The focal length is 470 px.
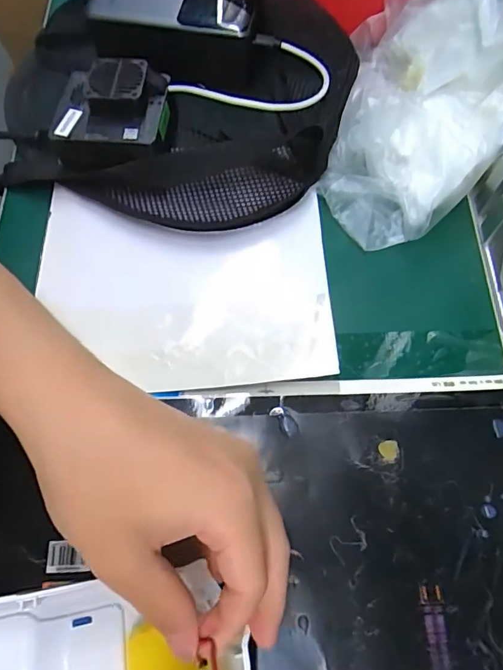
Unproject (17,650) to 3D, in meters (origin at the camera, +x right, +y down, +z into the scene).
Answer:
(-0.110, 0.148, 0.225)

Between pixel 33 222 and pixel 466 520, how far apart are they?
0.374 meters

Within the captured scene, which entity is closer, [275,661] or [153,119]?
[275,661]

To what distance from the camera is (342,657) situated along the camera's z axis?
239 millimetres

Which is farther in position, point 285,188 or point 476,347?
point 285,188

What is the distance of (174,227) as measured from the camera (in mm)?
337

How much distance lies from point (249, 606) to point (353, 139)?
0.939 feet

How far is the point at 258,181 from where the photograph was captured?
354 mm

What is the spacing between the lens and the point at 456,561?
0.252 meters

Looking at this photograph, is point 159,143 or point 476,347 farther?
point 159,143

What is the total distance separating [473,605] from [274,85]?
0.398 m

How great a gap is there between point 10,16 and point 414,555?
46.53 inches

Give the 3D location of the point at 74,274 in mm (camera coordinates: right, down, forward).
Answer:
(-123, -42, 334)

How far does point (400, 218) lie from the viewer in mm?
325

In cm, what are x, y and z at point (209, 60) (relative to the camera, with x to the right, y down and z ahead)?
(-3.4, -22.4, 38.3)

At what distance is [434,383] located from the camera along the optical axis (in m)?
0.292

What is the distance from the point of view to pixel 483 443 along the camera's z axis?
0.273m

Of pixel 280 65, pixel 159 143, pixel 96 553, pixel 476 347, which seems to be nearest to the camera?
pixel 96 553

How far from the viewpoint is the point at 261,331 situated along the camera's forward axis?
0.312m

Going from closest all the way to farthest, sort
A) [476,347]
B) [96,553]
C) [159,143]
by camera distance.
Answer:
[96,553] → [476,347] → [159,143]

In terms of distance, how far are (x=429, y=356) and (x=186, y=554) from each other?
0.189 metres

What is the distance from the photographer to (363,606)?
0.813ft

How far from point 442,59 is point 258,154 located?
0.147 meters
